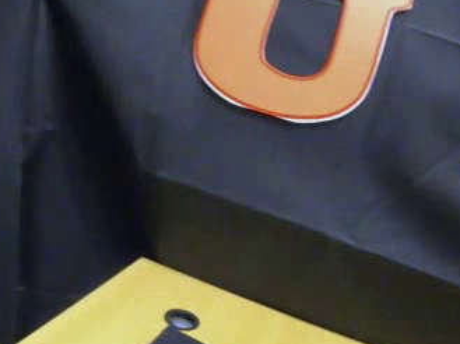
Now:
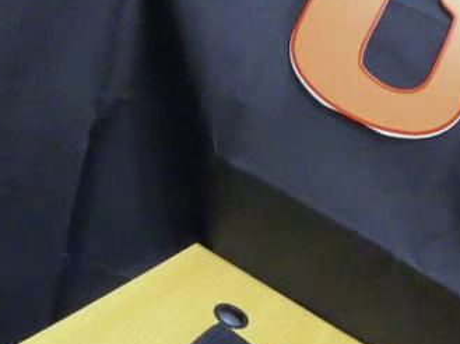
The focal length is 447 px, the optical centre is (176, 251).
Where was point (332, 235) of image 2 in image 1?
[266, 228]
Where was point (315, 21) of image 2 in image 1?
[214, 26]
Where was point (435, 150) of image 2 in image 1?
[348, 128]
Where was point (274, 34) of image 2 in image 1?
[178, 45]
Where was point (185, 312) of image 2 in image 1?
[135, 322]
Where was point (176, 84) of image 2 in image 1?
[94, 108]
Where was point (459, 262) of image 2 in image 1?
[395, 233]
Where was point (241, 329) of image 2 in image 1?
[192, 330]
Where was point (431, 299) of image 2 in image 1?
[376, 274]
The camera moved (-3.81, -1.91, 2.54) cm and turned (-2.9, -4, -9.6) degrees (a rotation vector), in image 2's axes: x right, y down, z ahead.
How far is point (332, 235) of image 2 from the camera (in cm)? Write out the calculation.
Same point in image 1: (266, 228)
Lens distortion: too large to triangulate
Depth ≈ 62.9 cm
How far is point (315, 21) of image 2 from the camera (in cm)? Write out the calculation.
Same point in image 1: (214, 26)
Lens distortion: too large to triangulate
Depth ≈ 53.5 cm
